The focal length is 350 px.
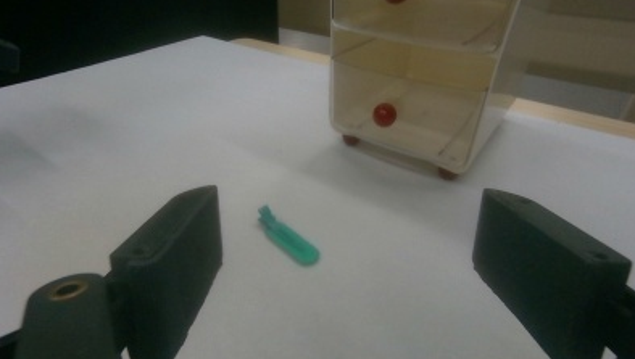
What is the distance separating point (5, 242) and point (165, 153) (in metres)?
0.133

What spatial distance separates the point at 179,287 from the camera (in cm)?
7.1

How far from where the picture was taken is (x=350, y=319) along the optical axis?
189 mm

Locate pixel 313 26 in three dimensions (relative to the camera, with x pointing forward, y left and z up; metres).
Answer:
(1.870, 0.021, 0.817)

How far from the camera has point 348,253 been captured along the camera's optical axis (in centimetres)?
22.7

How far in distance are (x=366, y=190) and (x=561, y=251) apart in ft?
0.684

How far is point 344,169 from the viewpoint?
301mm

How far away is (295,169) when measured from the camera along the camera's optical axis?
0.302 metres

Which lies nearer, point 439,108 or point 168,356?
point 168,356

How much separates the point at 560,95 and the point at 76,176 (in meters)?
1.907

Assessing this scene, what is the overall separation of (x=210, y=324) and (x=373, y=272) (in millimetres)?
98

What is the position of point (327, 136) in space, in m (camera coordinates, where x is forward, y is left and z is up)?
(0.349, -0.010, 0.043)

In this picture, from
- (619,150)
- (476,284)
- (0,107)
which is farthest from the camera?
(0,107)

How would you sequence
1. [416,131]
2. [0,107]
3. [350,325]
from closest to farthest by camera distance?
[350,325] < [416,131] < [0,107]

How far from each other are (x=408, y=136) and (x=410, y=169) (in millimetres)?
38

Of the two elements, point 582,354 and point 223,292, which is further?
point 223,292

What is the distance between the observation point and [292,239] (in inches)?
9.07

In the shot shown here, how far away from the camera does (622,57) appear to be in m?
1.254

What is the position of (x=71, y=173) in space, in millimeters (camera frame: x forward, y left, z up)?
(302, 214, 6)

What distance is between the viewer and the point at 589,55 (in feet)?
4.272

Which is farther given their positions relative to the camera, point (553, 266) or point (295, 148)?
point (295, 148)

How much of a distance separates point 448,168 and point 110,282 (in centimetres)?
25.1

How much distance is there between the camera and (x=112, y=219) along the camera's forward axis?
25.3cm
